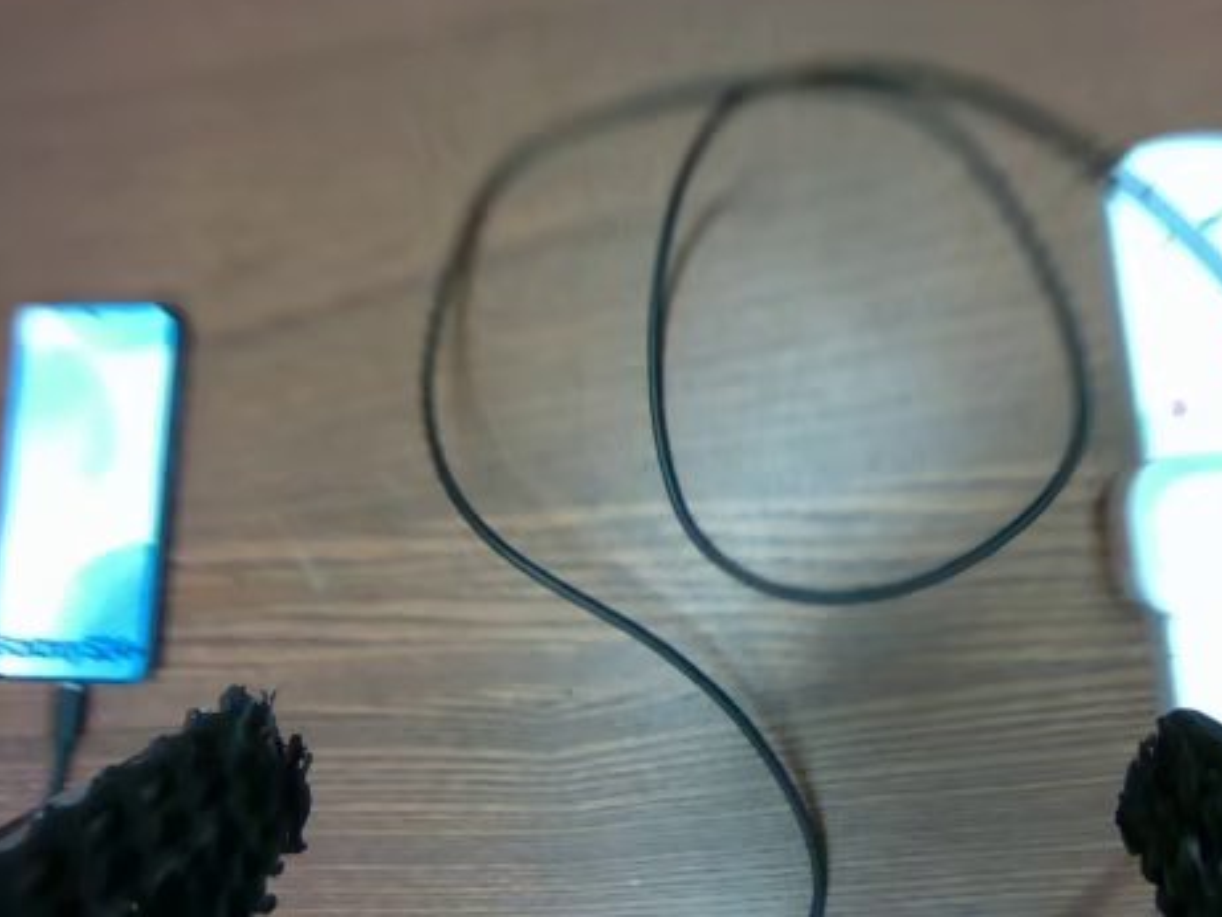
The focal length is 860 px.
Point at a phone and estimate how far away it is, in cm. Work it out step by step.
Pixel: (96, 351)
Endpoints: (66, 680), (101, 303)
Span in the image = √((101 - 66)² + (680 - 303)²) = 379 px
Real span ≈ 16.2 cm
Depth = focal length · real span / span in the image = 860 · 16.2 / 379 = 36.8 cm
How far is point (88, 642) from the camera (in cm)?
35.7
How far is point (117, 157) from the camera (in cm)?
39.2
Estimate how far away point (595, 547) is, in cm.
34.0
